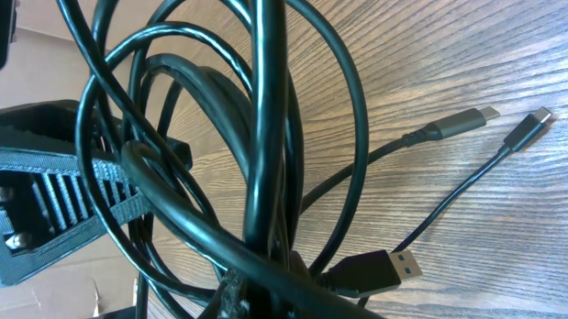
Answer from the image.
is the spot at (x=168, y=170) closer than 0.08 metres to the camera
No.
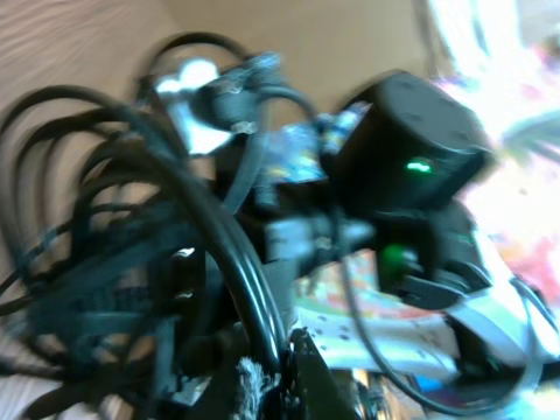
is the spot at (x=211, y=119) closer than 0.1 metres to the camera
No.
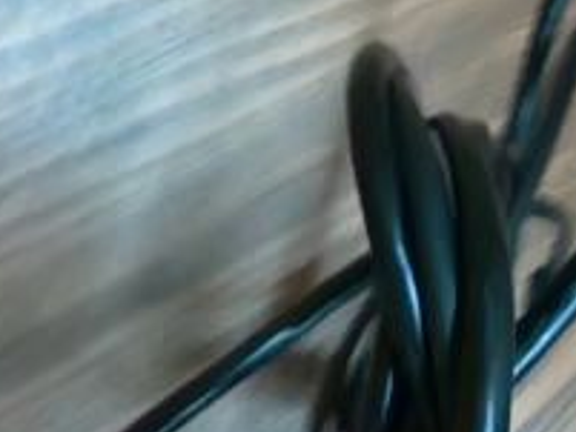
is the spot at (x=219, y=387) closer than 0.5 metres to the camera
Yes.
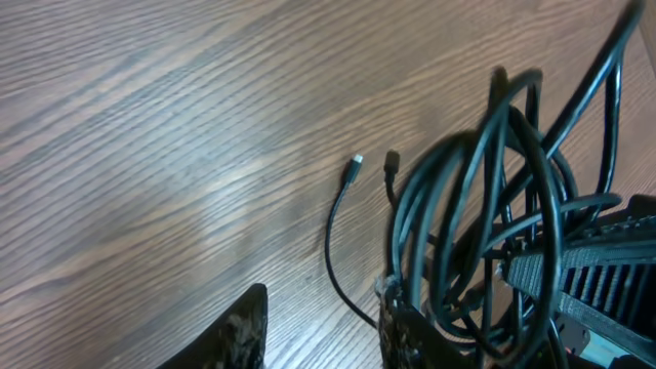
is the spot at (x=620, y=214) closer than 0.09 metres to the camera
No.
